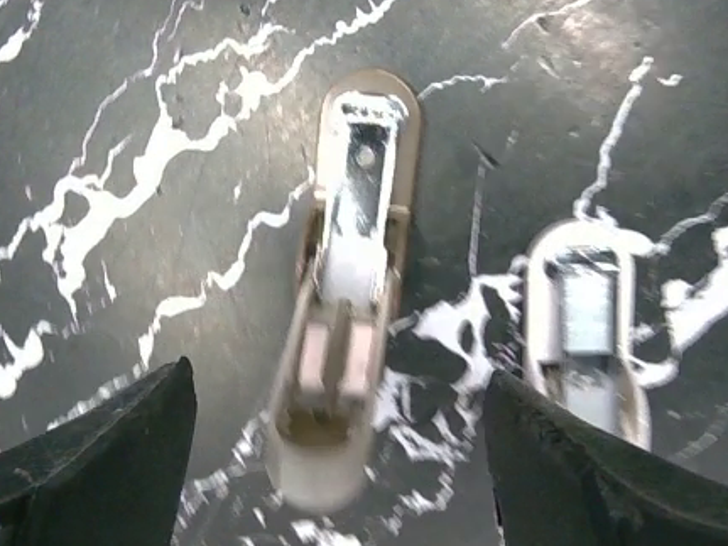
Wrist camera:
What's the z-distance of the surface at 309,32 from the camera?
183 millimeters
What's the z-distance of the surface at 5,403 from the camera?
209 millimeters
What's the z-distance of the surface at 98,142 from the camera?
192 millimeters
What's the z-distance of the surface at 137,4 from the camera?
184 millimeters
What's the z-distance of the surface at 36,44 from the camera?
188 millimeters
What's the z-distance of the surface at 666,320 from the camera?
190 millimeters
